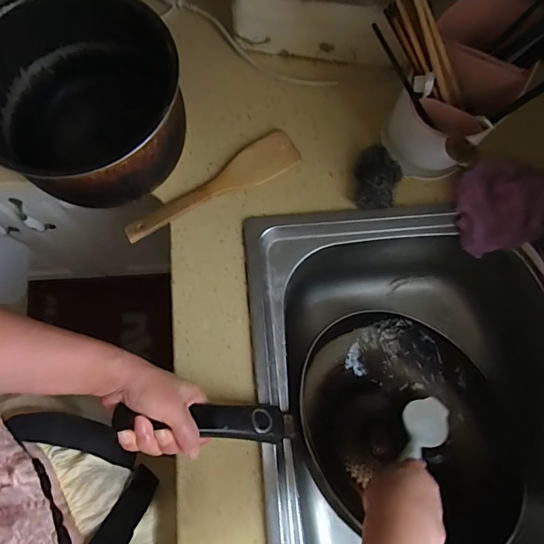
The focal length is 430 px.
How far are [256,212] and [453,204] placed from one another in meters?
0.249

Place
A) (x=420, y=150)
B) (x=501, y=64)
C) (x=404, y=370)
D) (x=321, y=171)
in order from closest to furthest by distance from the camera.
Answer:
(x=501, y=64)
(x=420, y=150)
(x=321, y=171)
(x=404, y=370)

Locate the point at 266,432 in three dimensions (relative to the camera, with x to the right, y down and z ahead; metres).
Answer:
(-0.005, 0.167, 0.451)

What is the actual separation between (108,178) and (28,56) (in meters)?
0.212

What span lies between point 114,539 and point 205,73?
0.546 meters

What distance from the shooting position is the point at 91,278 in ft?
3.848

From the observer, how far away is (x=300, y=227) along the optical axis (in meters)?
0.554

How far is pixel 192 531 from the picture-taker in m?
0.473

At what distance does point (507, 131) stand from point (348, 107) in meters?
0.225

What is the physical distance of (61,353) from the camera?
37.7cm

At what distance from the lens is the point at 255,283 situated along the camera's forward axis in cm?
54.2

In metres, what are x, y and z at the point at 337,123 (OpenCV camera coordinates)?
(0.090, -0.204, 0.594)

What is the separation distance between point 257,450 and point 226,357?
11.1 cm

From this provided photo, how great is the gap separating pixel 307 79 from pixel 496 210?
30.6cm

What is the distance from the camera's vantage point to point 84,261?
1.075m

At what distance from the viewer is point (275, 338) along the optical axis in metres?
0.529

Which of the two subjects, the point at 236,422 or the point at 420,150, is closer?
the point at 236,422

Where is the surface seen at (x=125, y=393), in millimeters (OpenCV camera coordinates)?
(-135, 112, 401)

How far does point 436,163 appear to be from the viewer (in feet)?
1.705

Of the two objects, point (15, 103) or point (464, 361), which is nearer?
point (15, 103)

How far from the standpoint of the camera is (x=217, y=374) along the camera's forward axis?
1.690 feet

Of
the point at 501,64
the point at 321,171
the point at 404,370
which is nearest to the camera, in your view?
the point at 501,64

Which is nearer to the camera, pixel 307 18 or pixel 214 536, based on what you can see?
pixel 214 536
